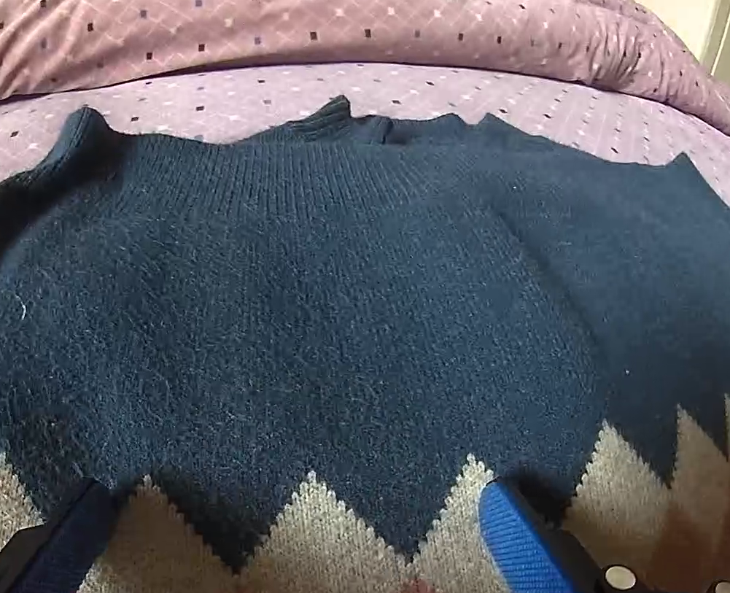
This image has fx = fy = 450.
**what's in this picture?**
a knit sweater is laid out on a bed with patterned bedding, with the two blue-padded fingers of a gripper at the bottom edge.

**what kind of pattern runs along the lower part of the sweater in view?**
a zigzag pattern

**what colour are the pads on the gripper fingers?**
bright blue

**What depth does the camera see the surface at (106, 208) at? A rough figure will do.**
Around 171 mm.

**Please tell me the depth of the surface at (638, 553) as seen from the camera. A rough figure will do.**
Around 100 mm.

